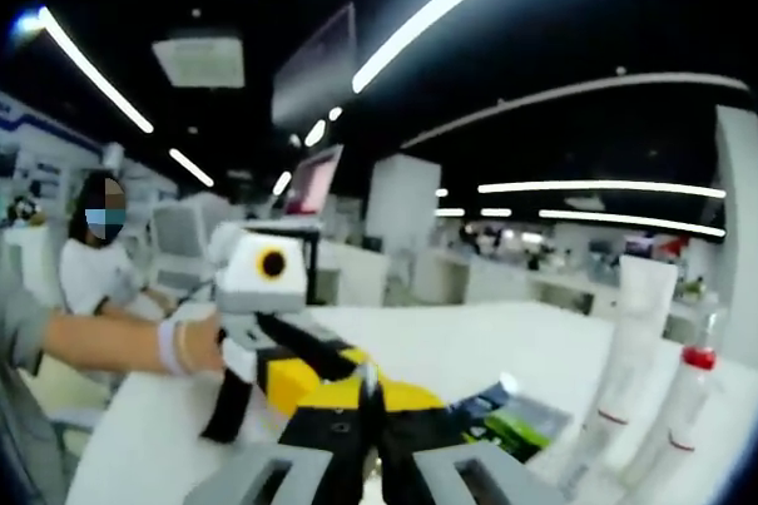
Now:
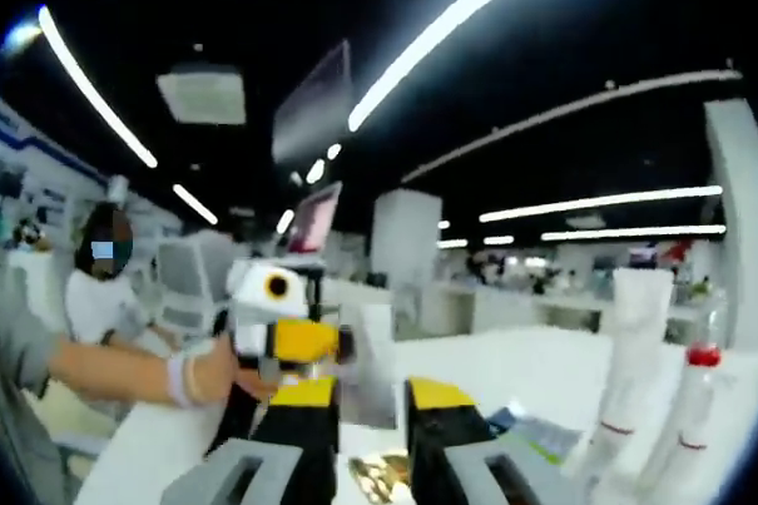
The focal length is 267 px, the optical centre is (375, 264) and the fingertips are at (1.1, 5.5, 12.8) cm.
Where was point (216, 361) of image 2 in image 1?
[207, 329]
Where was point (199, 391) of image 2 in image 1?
[191, 359]
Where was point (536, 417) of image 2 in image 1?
[529, 396]
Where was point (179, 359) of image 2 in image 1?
[171, 325]
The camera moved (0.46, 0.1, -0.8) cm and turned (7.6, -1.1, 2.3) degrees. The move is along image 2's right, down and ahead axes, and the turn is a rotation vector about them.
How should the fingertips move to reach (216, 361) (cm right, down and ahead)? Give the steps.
In image 1: (207, 329)
Lens distortion: too large to triangulate
Depth ≈ 23.5 cm
Right of the camera ≈ -17.1 cm
Down from the camera ≈ 10.4 cm
From the fingertips = (right, down, depth) - fingertips = (-17.1, 10.4, 23.5) - (1.1, 5.5, 12.8) = (-18.2, 4.9, 10.7) cm
Is that point where the fingertips would close? no
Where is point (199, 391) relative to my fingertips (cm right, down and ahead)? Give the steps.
In image 1: (191, 359)
Lens distortion: too large to triangulate
Depth ≈ 21.5 cm
Right of the camera ≈ -18.7 cm
Down from the camera ≈ 13.6 cm
From the fingertips = (right, down, depth) - fingertips = (-18.7, 13.6, 21.5) - (1.1, 5.5, 12.8) = (-19.8, 8.1, 8.7) cm
Is that point where the fingertips would close? no
